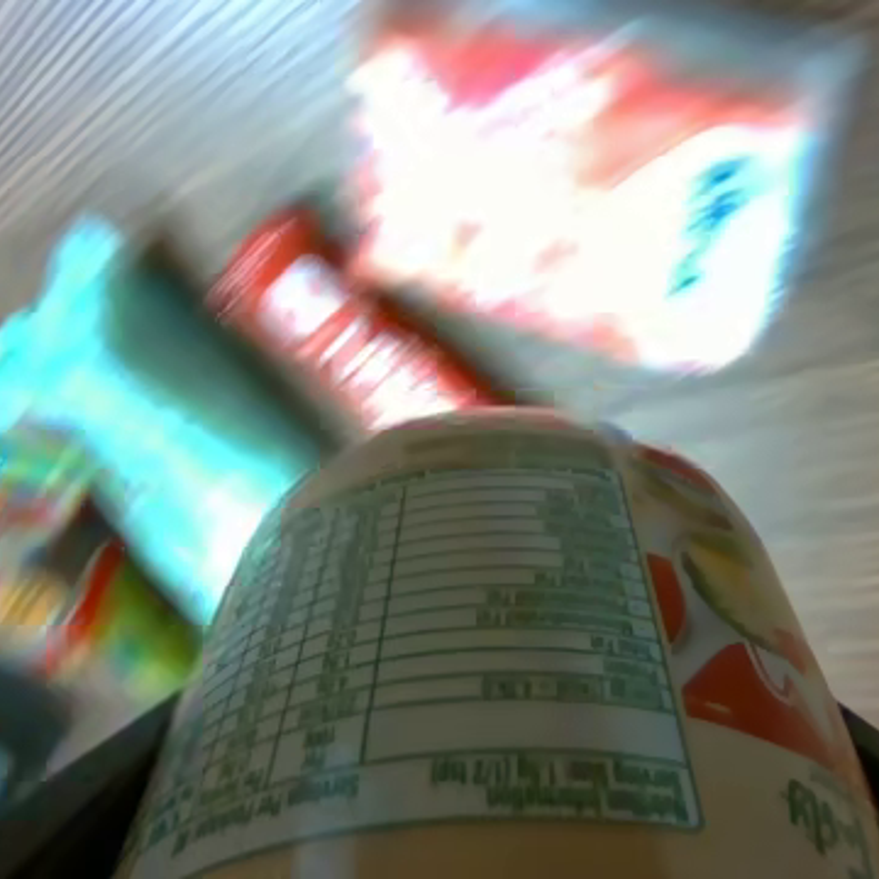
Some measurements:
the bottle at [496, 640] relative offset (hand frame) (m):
left by 0.001, up by 0.030, back by 0.022
